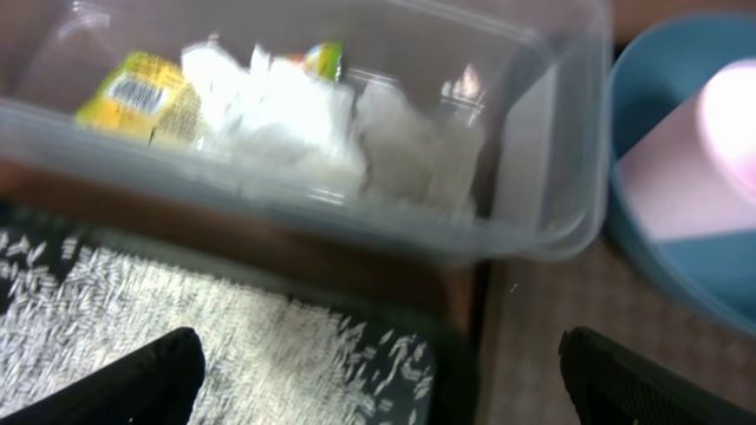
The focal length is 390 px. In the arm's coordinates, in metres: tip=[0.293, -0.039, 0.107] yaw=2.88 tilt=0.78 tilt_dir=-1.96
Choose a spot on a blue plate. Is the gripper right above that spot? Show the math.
Blue plate: at (702, 269)
Where the gripper would land: (352, 343)
Gap right in the picture ≈ 0.215 m
Gap up in the picture ≈ 0.044 m
Picture right, in the arm's axes = (cos(yaw), sin(yaw)) = (cos(2.88), sin(2.88)) = (-0.966, 0.259)
Picture up, in the arm's axes = (-sin(yaw), cos(yaw)) = (-0.259, -0.966)
Move = gap right × picture right + gap up × picture up = 0.215 × (-0.966, 0.259) + 0.044 × (-0.259, -0.966) = (-0.219, 0.013) m
New position = tip + move = (0.293, -0.039) + (-0.219, 0.013) = (0.074, -0.026) m
Length of the move = √((-0.219)² + 0.013²) = 0.219 m
Lined up (within 0.02 m)? 0.219 ≥ 0.02, so no
